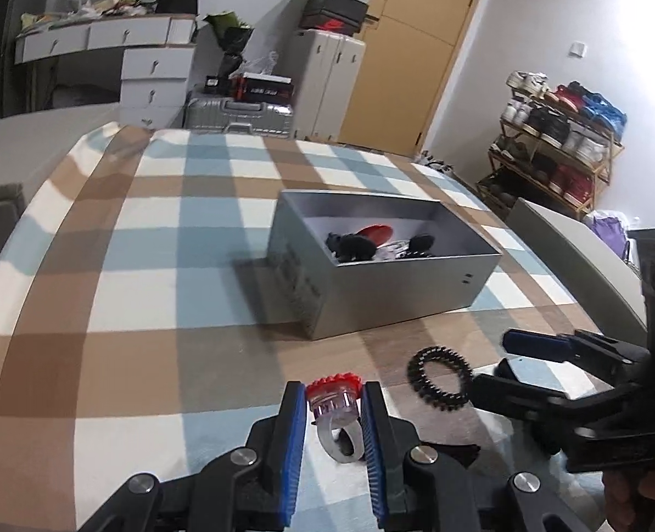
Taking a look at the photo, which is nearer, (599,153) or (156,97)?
(599,153)

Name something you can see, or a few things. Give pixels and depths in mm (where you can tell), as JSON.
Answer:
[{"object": "grey box", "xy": [387, 291], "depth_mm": 227}, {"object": "checked cloth", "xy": [123, 286], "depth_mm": 216}, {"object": "toy ring", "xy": [335, 412]}]

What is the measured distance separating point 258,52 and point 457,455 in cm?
219.0

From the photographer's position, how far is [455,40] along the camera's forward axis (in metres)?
1.979

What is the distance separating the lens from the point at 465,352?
25.7cm

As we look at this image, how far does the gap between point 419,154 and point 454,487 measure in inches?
107.54

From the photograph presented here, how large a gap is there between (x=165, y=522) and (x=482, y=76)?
2641mm

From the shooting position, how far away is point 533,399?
0.424 feet

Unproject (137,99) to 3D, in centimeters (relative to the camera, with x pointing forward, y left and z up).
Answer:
(130.5, 90.5, 83.5)

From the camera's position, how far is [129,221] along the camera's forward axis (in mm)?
282

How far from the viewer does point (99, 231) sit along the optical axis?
25.8 centimetres

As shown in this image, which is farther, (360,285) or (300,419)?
(360,285)

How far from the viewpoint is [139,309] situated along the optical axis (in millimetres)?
204

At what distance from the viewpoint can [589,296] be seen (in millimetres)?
438

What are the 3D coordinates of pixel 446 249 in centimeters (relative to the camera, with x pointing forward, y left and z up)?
(33.6, -12.2, 1.9)

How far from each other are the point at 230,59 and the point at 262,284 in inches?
72.37

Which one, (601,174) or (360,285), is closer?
(360,285)

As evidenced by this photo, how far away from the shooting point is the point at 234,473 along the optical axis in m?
0.065
